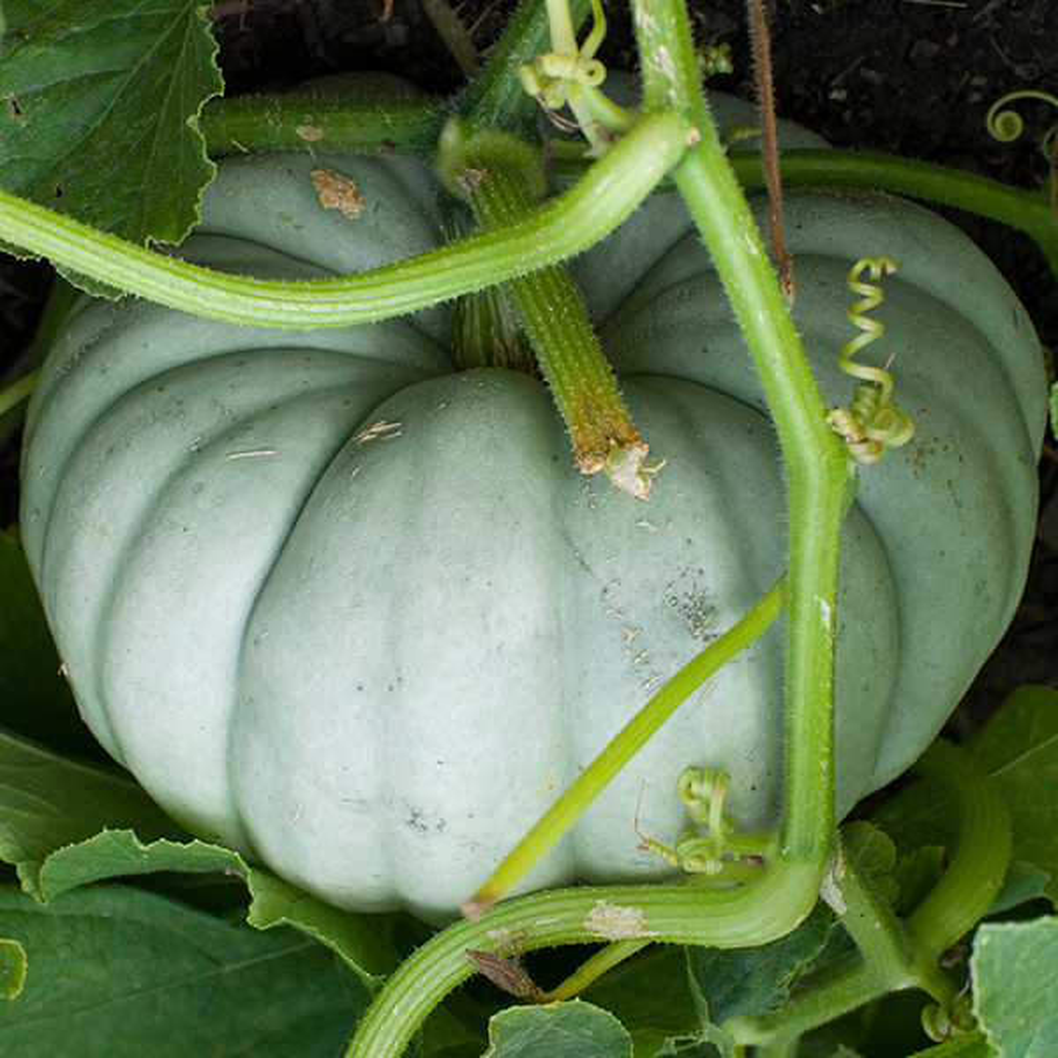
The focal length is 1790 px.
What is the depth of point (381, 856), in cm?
59.6
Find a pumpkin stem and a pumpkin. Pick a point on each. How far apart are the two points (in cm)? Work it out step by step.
Pumpkin stem: at (551, 307), depth ≈ 59.8 cm
Pumpkin: at (466, 543), depth ≈ 56.3 cm
Gap in the image plane ≈ 8.3 cm
Depth gap = 59.8 - 56.3 = 3.5 cm
Total distance = √(gap in the image plane² + depth gap²) = √(8.3² + 3.5²) = 9.0 cm
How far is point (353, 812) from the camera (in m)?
0.582
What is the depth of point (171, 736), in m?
0.607
